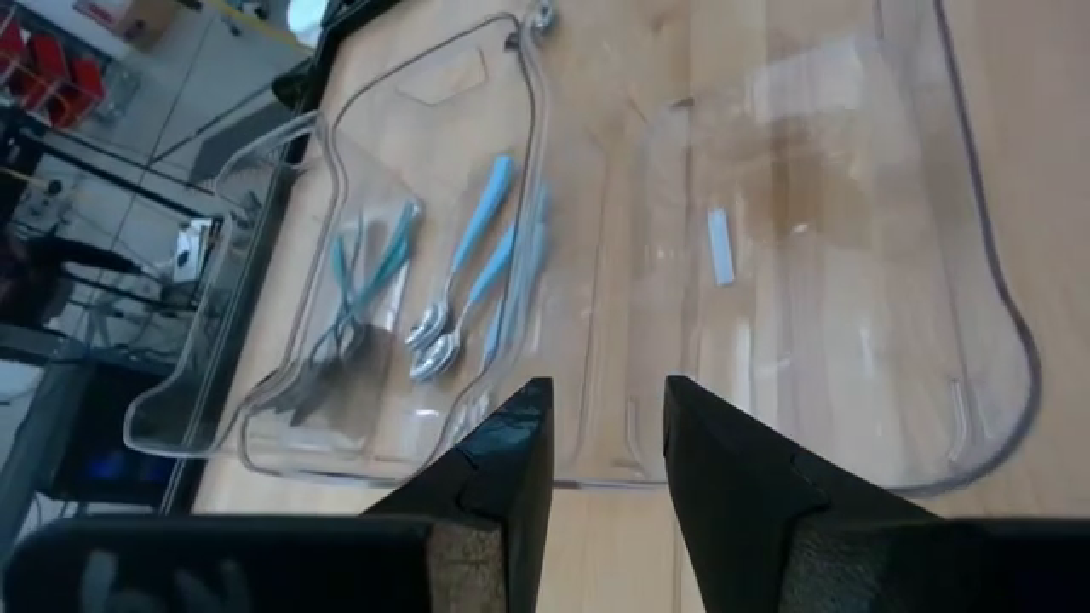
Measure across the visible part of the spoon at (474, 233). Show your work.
Physical size ≈ 15.7 cm
Edges: (417, 349), (512, 158)
Size in the image = √((512 - 417)² + (349 - 158)²) = 213 px
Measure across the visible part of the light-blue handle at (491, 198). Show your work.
Physical size ≈ 8.7 cm
Edges: (463, 264), (509, 157)
Size in the image = √((509 - 463)² + (264 - 157)²) = 116 px
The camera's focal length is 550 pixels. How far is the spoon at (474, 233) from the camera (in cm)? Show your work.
Distance = focal length · physical size / size in the image = 550 · 15.7 / 213 = 40.5 cm
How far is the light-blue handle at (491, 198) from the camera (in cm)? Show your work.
Distance = focal length · physical size / size in the image = 550 · 8.7 / 116 = 41.2 cm
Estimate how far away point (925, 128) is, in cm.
25.5
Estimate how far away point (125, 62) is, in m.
4.810
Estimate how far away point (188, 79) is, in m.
4.681
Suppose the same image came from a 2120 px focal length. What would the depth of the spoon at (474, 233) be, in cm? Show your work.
Distance = focal length · physical size / size in the image = 2120 · 15.7 / 213 = 156.3 cm
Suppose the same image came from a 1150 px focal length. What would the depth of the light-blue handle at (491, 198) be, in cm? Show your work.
Distance = focal length · physical size / size in the image = 1150 · 8.7 / 116 = 86.2 cm
